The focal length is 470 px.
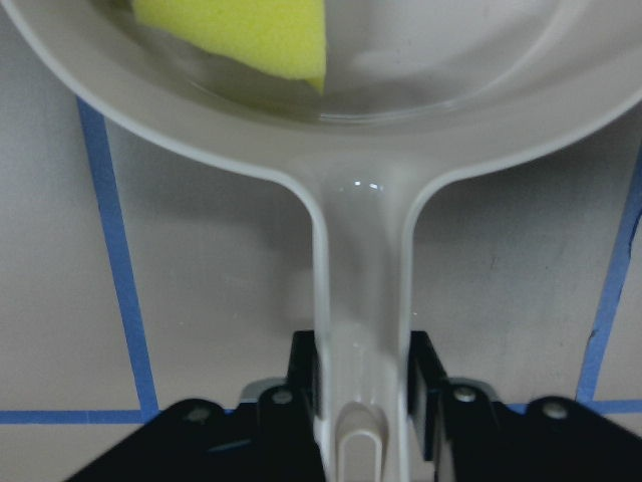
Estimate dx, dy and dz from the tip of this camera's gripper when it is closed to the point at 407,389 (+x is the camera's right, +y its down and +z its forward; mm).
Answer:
(14, 10, -7)

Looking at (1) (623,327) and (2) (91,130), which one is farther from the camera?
(1) (623,327)

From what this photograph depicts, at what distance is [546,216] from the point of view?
0.214 metres

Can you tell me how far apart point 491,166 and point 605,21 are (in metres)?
0.085

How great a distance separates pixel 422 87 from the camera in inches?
7.37

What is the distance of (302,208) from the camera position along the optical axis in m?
0.211

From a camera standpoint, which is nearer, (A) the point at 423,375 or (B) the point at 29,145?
(A) the point at 423,375

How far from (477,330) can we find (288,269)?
10.1cm

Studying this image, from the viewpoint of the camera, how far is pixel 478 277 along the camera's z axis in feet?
0.742

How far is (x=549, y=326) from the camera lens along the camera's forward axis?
238mm

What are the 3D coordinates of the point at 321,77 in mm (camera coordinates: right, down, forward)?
(-3, -62, 180)

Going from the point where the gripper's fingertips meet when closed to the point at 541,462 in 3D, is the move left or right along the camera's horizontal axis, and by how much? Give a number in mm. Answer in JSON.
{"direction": "right", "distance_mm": 33}

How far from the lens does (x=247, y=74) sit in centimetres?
18.2

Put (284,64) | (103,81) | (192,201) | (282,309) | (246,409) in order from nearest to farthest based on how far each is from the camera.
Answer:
(246,409) → (103,81) → (284,64) → (192,201) → (282,309)

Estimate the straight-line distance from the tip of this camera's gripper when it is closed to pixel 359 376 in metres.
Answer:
0.008

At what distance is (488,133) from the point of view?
15.6cm

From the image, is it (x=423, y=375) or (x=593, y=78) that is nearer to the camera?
(x=423, y=375)

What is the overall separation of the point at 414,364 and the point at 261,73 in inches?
4.80

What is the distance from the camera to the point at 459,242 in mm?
219

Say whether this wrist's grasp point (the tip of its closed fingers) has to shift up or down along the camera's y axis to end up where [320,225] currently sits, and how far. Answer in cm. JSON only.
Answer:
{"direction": "up", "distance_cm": 4.3}

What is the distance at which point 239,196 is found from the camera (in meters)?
0.208

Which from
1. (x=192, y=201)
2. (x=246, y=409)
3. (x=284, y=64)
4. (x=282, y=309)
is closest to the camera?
(x=246, y=409)

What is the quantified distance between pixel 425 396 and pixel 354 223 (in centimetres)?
5.9

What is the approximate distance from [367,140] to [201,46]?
2.83 inches

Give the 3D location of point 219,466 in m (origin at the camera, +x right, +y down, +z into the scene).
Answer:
(-0.023, 0.048, 0.098)

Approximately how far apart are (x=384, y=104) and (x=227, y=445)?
0.140 m

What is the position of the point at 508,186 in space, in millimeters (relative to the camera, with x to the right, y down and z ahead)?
(80, -24, 209)
